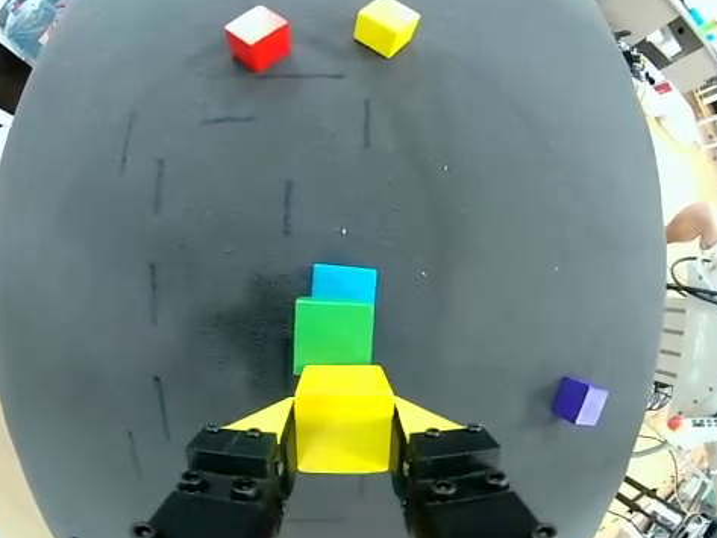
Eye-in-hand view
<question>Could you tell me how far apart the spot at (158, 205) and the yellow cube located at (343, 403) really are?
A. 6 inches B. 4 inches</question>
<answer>A</answer>
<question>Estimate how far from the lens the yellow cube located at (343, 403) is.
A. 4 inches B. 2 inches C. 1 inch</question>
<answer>A</answer>
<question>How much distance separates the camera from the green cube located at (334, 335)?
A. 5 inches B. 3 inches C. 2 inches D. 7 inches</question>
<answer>A</answer>
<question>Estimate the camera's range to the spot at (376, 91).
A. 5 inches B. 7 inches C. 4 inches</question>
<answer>B</answer>
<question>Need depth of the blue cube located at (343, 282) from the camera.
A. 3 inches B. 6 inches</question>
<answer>B</answer>
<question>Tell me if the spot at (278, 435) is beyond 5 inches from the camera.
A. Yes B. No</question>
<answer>B</answer>
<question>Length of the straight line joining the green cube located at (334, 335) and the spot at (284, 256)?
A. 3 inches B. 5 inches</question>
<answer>A</answer>
